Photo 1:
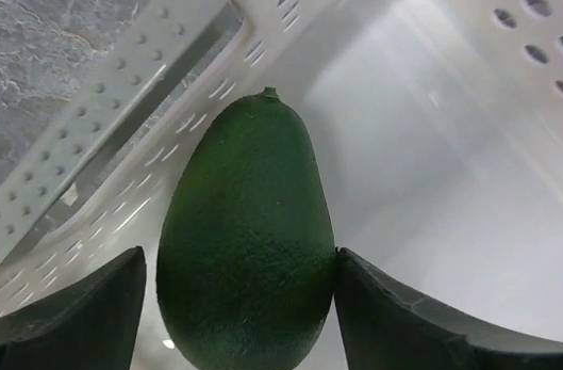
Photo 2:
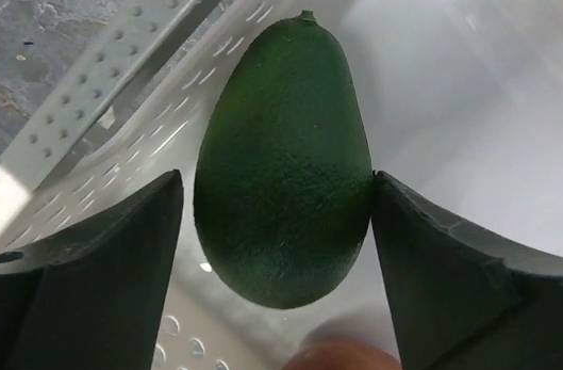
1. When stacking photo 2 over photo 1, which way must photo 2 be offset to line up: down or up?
down
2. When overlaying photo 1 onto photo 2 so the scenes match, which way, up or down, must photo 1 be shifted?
up
